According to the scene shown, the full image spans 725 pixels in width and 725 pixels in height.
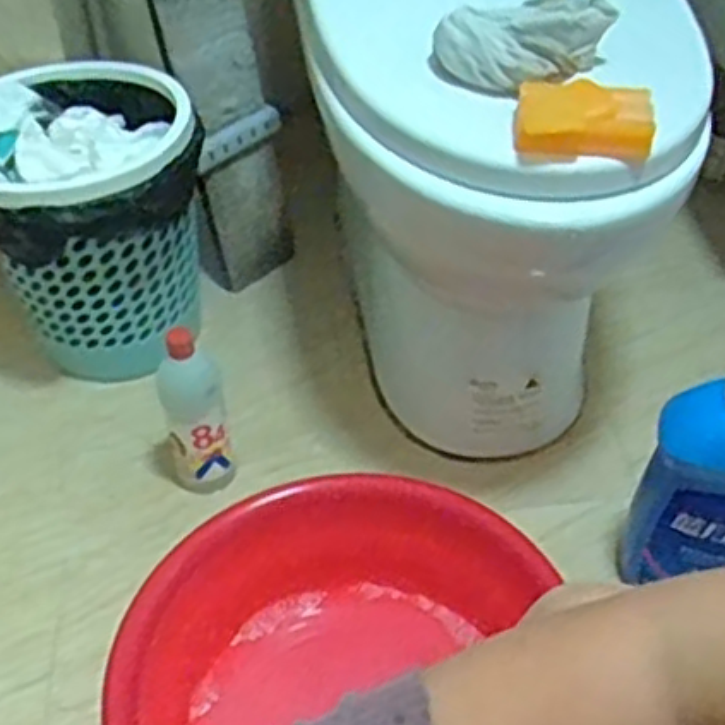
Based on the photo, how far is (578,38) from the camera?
2.603 ft

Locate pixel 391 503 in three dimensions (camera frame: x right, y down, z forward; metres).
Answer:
(0.026, 0.123, 0.857)

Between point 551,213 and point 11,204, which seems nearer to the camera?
point 551,213

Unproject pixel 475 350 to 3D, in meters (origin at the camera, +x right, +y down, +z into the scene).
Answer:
(0.112, -0.012, 0.963)

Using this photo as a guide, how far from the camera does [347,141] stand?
2.682 feet

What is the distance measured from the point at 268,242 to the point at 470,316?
0.41 m

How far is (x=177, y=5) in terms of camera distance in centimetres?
104.3

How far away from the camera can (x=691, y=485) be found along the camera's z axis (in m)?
0.81

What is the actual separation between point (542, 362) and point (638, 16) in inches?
14.75

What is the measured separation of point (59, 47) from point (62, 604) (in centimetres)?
60.2

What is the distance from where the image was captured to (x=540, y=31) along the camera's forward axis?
79.6cm

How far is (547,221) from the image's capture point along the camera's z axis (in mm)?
726

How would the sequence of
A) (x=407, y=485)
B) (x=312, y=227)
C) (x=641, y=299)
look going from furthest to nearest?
(x=312, y=227) > (x=641, y=299) > (x=407, y=485)

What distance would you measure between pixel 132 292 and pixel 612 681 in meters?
0.82

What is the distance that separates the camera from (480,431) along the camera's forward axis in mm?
1032

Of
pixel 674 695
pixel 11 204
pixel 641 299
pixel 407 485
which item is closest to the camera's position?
pixel 674 695

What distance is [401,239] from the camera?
2.840 ft

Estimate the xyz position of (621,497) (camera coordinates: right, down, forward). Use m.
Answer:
(0.274, 0.143, 1.027)

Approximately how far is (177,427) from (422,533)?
275mm

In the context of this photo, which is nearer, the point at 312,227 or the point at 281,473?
the point at 281,473

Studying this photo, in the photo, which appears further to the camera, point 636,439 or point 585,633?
point 636,439

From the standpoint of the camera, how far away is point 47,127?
106.0 centimetres

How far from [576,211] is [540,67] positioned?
119 millimetres
